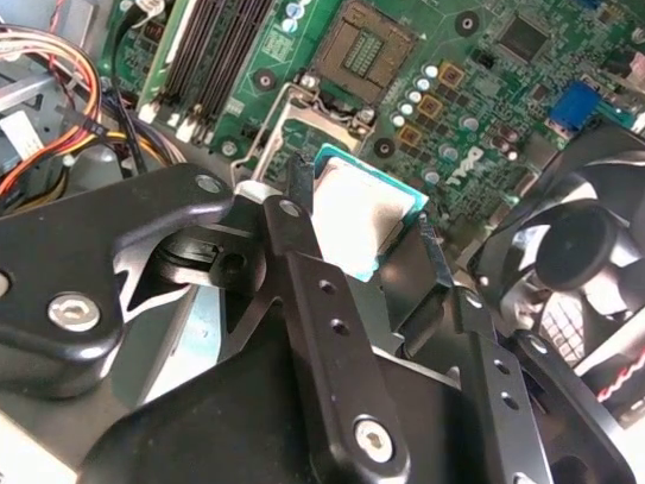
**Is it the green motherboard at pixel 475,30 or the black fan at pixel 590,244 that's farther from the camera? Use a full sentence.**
Measured from the camera, the farther of the green motherboard at pixel 475,30 and the black fan at pixel 590,244 is the green motherboard.

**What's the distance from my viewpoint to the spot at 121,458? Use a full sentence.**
Measured from the camera, the spot at 121,458 is 5.3 centimetres away.

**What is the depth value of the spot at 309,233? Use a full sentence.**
The estimated depth of the spot at 309,233 from the camera is 10.6 centimetres.

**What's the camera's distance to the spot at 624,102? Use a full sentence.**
The spot at 624,102 is at a depth of 23.3 centimetres.

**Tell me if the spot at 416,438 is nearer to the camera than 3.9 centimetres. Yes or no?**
no

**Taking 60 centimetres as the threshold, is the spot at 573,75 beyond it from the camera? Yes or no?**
no

